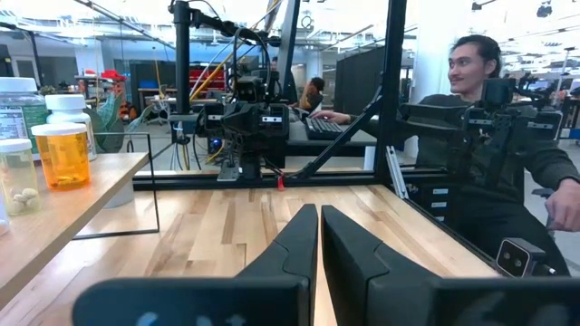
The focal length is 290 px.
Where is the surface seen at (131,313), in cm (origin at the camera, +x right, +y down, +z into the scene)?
(-2.0, 1.9, 3.6)

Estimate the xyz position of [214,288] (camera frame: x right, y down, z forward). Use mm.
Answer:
(-9, 15, 35)

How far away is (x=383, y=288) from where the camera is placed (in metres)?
0.052

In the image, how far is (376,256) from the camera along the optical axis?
0.066 m

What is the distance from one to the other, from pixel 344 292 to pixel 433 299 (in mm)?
40

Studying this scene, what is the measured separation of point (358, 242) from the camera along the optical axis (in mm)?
74

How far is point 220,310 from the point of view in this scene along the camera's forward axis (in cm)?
3.6

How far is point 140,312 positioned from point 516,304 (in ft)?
0.151

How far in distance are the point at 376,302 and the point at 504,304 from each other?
0.021m

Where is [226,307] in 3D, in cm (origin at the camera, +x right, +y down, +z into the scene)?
(-0.8, 1.7, 3.6)

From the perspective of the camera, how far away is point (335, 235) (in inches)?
3.14

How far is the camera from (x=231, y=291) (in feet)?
0.116

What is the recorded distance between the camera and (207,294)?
35 millimetres

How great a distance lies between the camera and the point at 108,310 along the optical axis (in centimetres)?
3.6

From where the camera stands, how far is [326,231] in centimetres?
8.8
